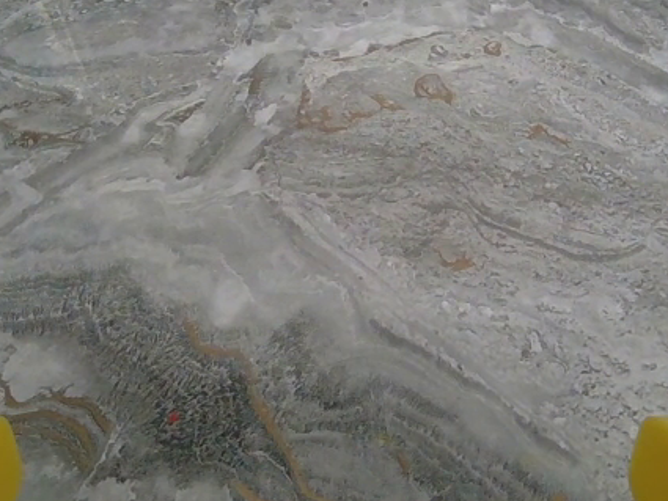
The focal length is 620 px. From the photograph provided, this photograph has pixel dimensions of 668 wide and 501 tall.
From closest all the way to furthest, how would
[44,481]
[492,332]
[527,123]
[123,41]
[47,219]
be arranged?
[44,481] < [492,332] < [47,219] < [527,123] < [123,41]

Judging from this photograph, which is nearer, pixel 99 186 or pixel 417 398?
pixel 417 398

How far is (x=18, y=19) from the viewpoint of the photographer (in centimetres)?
25.1

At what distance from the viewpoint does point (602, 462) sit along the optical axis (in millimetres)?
149

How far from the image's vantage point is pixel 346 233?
0.187m

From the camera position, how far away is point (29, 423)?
15.4cm

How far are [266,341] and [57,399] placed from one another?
56 mm

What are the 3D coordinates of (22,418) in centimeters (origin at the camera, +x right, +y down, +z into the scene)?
(-7.9, 4.3, 15.5)

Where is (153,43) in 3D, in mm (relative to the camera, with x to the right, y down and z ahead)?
(-72, -83, 240)

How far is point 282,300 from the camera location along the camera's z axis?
0.174 meters

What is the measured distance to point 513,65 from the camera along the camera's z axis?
0.230 m

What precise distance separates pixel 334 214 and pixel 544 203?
66 millimetres

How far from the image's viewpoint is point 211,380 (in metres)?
0.161

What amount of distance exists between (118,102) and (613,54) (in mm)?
187

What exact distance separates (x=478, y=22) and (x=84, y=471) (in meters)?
0.211

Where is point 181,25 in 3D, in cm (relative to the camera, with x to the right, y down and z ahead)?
(-6.3, -9.2, 24.6)

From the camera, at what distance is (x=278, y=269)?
180mm

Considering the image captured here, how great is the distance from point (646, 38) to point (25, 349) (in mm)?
244

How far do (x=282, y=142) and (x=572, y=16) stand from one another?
0.134m

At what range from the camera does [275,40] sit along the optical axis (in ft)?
0.789

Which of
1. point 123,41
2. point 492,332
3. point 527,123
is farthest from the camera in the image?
point 123,41

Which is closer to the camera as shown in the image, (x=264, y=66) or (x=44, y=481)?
(x=44, y=481)
